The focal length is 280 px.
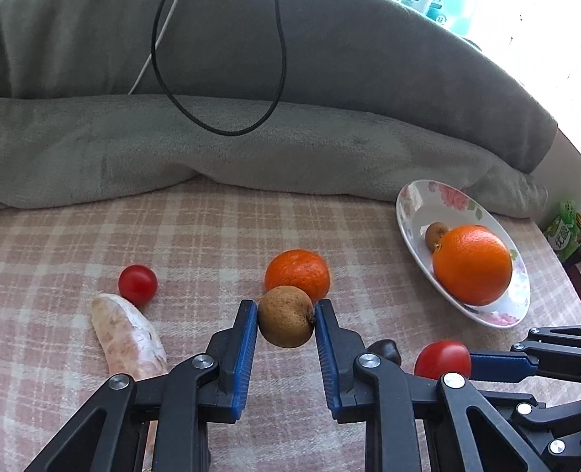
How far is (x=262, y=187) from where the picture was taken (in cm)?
24.7

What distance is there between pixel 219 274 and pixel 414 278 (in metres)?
0.163

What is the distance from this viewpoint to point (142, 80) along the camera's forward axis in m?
0.195

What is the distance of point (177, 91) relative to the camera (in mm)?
209

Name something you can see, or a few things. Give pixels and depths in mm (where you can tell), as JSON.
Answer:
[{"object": "small tomato", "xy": [137, 284], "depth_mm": 148}, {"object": "mandarin", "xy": [297, 275], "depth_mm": 164}, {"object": "small brown fruit", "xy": [435, 234]}, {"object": "round brown fruit", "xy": [286, 317], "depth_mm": 114}, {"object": "black cable", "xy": [283, 60]}, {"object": "peeled citrus segment", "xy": [127, 339], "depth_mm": 121}]

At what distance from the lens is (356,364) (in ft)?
0.253

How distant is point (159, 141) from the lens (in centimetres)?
19.3

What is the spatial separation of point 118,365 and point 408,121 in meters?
0.341

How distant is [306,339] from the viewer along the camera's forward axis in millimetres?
115

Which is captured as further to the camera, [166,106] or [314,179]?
[314,179]

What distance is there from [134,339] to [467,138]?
1.358ft

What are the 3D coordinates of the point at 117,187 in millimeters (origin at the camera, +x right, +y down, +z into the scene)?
(-141, -40, 196)

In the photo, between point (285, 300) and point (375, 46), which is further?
point (375, 46)

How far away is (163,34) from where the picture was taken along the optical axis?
0.542 feet

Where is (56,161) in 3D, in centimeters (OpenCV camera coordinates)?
(-19.6, -6.2, 16.9)

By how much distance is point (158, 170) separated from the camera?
0.204 m

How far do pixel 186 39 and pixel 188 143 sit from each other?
91 millimetres

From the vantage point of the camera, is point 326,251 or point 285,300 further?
point 326,251
